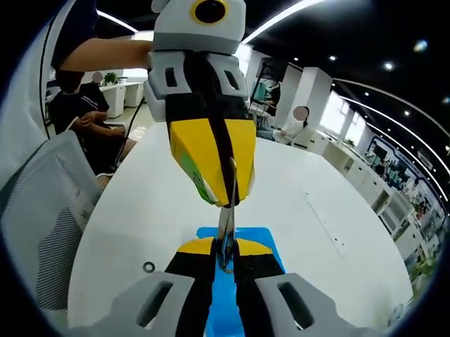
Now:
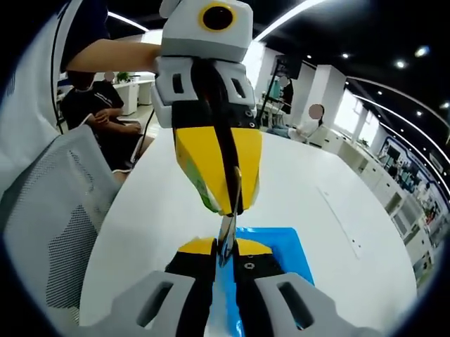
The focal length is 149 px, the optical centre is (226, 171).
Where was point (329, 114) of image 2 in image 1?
[314, 115]
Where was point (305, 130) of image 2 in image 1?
[289, 131]
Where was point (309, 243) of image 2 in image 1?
[290, 243]
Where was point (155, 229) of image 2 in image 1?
[136, 231]
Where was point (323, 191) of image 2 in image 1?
[305, 191]
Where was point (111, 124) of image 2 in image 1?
[96, 128]
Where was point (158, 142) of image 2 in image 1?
[142, 144]
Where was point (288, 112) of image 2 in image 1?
[273, 114]
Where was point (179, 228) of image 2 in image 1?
[159, 230]
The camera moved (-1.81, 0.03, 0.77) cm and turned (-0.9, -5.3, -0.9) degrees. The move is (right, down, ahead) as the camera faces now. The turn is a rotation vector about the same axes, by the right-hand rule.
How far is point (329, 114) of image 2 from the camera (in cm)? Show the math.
Same point in image 1: (314, 115)
Lens distortion: too large to triangulate
Estimated depth ≈ 325.5 cm
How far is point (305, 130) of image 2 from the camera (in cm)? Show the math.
Same point in image 1: (289, 131)
Lens distortion: too large to triangulate
Estimated depth ≈ 189.0 cm
